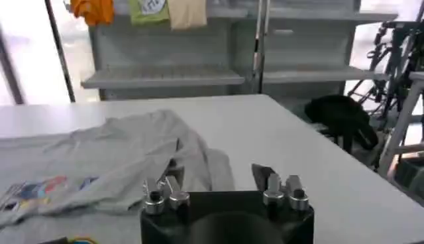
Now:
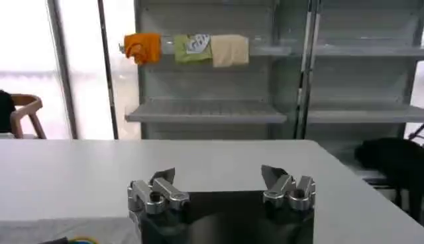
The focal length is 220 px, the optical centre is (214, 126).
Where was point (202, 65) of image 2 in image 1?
[159, 28]
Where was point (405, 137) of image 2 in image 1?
[345, 94]
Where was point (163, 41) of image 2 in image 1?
[116, 0]
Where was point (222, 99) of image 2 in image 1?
[183, 64]
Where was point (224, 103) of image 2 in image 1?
[184, 67]
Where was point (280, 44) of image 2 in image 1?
[237, 6]
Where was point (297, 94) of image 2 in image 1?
[253, 57]
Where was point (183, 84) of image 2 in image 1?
[141, 48]
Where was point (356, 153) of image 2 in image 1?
[305, 110]
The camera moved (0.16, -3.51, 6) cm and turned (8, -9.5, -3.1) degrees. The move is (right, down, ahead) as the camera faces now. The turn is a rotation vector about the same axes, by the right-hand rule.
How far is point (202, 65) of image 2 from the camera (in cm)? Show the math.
In image 1: (159, 28)
Lens distortion: small
Without the rotation = (159, 28) rotated by (-8, 9.5, 3.1) degrees = (202, 63)
Disparity in y = 63 - 65 = -2 px, too small to triangulate
Depth ≈ 150.9 cm
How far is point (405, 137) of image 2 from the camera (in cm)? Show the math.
In image 1: (345, 94)
Lens distortion: small
Without the rotation = (345, 94) rotated by (-8, 9.5, 3.1) degrees = (400, 132)
Disparity in x = 400 - 405 = -5 px, too small to triangulate
Depth ≈ 164.3 cm
